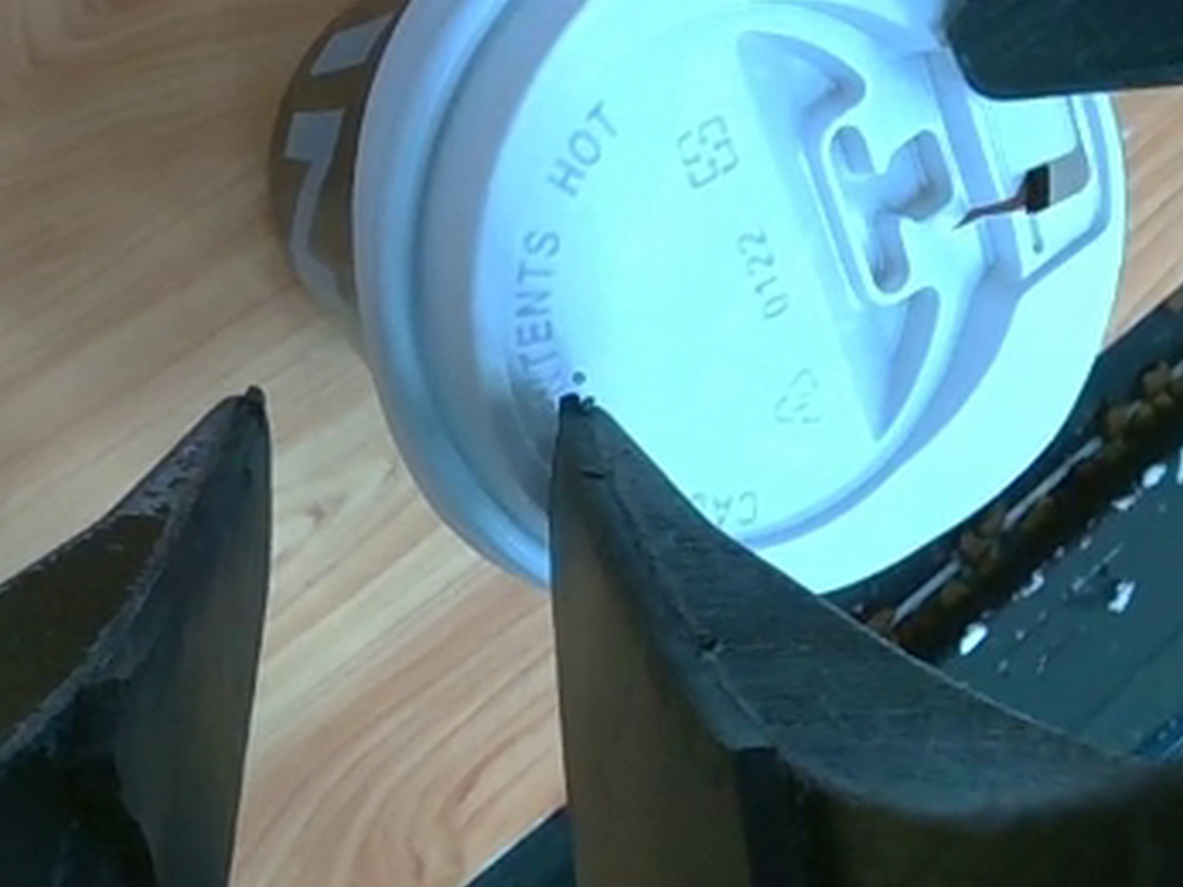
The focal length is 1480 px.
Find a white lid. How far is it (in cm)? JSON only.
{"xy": [680, 151], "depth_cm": 14.7}
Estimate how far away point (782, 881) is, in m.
0.055
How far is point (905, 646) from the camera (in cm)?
31.8
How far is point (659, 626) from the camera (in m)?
0.090
